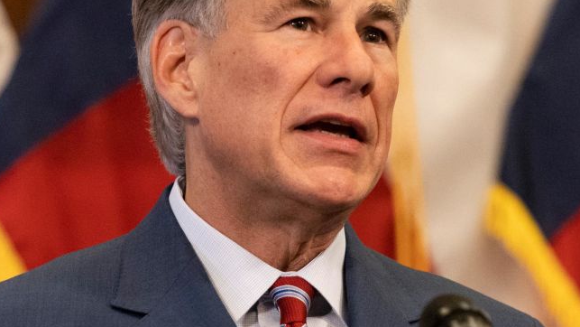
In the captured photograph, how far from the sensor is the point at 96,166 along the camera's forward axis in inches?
230

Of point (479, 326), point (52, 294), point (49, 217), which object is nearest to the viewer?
point (479, 326)

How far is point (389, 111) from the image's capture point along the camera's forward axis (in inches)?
147

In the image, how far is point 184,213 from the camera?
3.77m

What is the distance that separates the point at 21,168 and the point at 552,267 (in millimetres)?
1321

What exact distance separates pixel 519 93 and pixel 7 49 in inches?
49.3

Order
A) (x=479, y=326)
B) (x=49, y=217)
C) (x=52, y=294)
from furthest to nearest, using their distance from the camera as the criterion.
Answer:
(x=49, y=217) > (x=52, y=294) > (x=479, y=326)

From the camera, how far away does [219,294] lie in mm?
3537

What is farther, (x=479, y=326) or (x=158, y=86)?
(x=158, y=86)

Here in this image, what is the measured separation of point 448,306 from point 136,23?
167 centimetres

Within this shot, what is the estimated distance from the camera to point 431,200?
6199 mm

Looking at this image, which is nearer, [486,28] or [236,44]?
[236,44]

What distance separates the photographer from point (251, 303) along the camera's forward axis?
11.5ft

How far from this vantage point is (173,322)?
3384 millimetres

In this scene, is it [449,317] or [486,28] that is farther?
[486,28]

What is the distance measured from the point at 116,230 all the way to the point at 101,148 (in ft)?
0.64

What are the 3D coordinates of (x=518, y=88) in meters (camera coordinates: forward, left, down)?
(6.14, -0.56, -0.18)

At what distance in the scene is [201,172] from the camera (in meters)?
3.80

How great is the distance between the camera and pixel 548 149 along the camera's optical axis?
20.0 feet

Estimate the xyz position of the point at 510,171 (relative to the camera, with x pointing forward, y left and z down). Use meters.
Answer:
(6.04, -0.53, 0.02)

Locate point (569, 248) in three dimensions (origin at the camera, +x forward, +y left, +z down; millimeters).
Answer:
(6089, -679, 207)

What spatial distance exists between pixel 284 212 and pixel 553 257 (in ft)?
8.24

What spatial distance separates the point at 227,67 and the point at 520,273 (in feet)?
8.78
